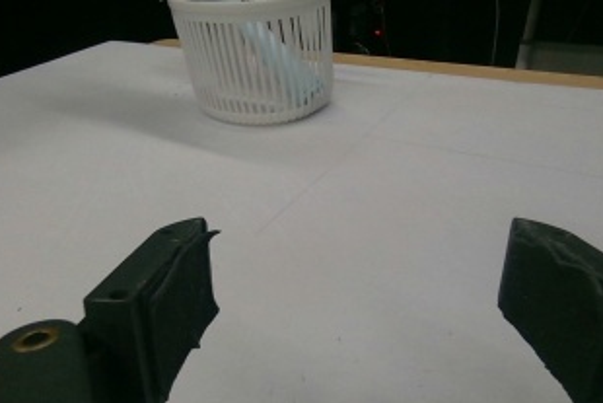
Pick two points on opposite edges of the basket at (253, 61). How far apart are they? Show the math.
Real span ≈ 11.6 cm
Edge pixels: (187, 63), (331, 63)
Span in the image = 331 − 187 = 144 px
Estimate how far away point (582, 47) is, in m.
1.346
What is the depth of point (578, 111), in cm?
31.9
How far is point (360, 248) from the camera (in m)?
0.218
